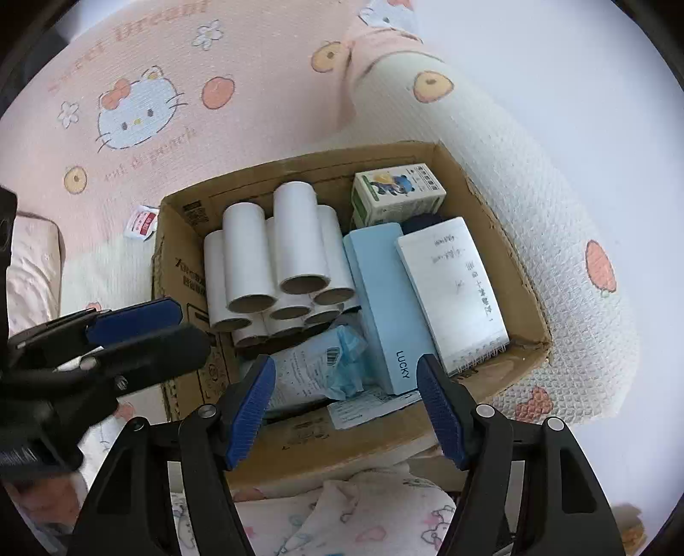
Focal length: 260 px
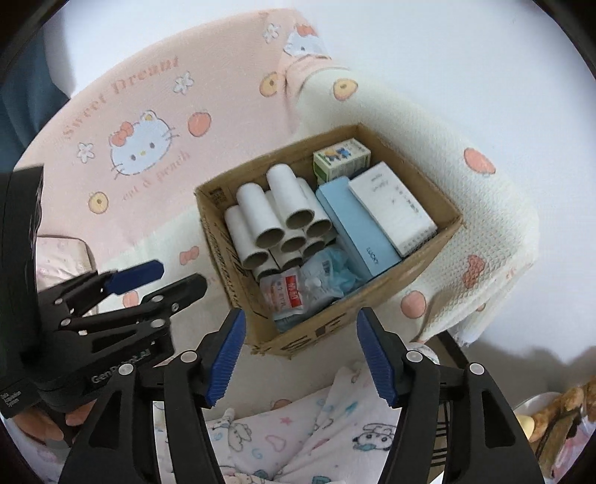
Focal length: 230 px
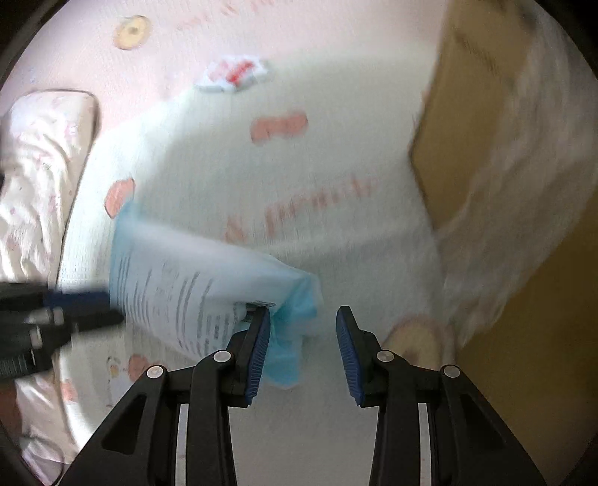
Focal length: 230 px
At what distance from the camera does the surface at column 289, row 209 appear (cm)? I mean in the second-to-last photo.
~30cm.

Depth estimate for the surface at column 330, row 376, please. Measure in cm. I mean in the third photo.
~13cm.

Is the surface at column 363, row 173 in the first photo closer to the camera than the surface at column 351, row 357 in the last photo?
No.

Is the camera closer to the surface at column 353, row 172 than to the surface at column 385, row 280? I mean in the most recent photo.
No.

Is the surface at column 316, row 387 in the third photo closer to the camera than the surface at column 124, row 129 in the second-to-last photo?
Yes.

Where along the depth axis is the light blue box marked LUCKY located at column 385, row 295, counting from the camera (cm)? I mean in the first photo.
~22cm.

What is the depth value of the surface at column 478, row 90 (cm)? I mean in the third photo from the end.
~19cm.

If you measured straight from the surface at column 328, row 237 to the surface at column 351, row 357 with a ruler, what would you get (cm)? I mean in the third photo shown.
~9cm.

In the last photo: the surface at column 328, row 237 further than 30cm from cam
No.

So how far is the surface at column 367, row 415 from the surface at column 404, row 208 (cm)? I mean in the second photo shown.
~28cm.

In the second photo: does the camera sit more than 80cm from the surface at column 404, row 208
No.

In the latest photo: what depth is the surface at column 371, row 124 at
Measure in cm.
~17cm.

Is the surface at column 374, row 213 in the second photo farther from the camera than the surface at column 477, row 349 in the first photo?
Yes.

